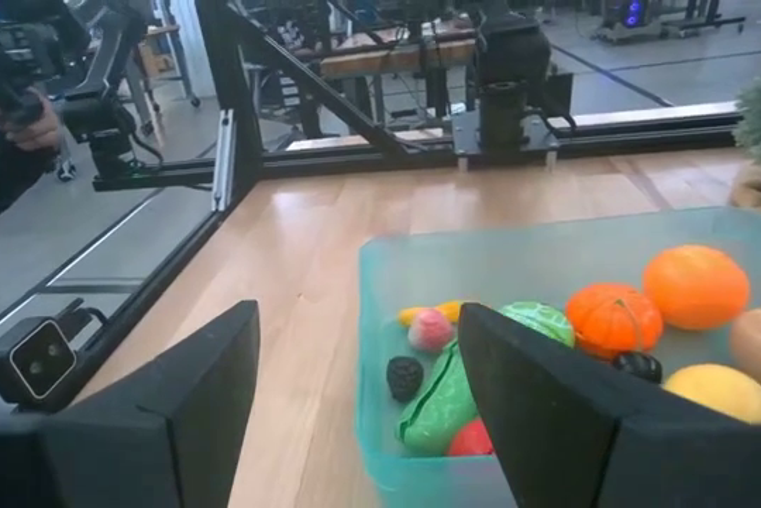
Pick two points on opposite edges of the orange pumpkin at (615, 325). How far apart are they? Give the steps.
True span ~ 4.3 cm
Opposite edges: (606, 284), (622, 352)
Apparent span = sqrt((622 - 606)**2 + (352 - 284)**2) = 70 px
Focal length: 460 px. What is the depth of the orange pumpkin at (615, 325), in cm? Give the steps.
Depth = focal length * true span / apparent span = 460 * 4.3 / 70 = 28.3 cm
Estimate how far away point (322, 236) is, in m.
0.50
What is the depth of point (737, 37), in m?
4.08
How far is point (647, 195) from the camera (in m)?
0.47
